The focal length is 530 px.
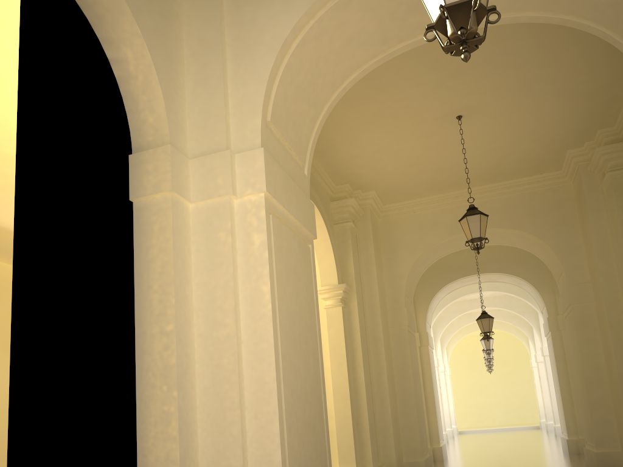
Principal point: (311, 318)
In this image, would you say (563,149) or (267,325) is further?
(563,149)

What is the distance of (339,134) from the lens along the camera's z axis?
381 inches

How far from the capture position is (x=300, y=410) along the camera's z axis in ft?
16.2

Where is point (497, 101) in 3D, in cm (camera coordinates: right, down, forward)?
(317, -368, 906)

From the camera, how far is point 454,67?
8048mm

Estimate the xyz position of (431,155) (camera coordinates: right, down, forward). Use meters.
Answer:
(2.42, -3.30, 10.77)

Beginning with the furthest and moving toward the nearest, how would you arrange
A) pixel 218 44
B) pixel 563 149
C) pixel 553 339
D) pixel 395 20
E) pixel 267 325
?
1. pixel 553 339
2. pixel 563 149
3. pixel 395 20
4. pixel 218 44
5. pixel 267 325

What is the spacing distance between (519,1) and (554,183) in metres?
7.51

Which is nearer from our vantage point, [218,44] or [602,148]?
[218,44]

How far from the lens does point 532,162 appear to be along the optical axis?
11463 mm

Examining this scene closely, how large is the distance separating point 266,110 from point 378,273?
774cm

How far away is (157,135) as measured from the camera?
476 cm

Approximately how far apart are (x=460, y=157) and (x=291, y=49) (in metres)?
6.72

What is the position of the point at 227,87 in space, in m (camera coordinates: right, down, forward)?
(-0.80, -2.21, 5.09)

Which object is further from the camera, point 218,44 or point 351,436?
point 351,436

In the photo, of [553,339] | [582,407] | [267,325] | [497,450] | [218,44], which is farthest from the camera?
[497,450]

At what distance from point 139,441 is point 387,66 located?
6.45m

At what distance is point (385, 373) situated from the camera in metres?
11.7

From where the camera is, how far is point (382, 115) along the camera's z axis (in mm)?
9210

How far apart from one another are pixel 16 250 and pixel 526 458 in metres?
14.6

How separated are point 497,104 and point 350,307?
474 centimetres

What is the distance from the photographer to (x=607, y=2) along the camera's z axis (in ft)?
16.3

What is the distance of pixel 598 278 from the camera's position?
10765 millimetres
